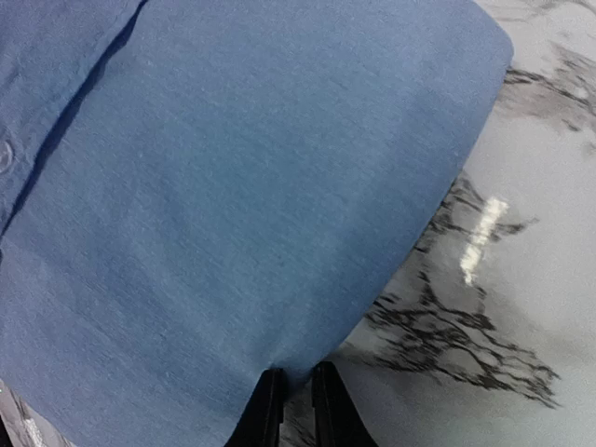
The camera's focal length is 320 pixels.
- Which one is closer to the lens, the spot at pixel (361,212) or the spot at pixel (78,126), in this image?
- the spot at pixel (361,212)
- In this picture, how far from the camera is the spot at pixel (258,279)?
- 101 millimetres
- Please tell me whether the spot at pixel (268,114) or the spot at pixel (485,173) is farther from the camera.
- the spot at pixel (268,114)
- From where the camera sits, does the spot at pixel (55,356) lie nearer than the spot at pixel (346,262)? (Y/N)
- N
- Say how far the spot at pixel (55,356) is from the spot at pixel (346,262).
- 153 millimetres
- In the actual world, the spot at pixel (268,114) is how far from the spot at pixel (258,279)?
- 56 millimetres
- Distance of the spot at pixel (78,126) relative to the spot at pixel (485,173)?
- 179 millimetres
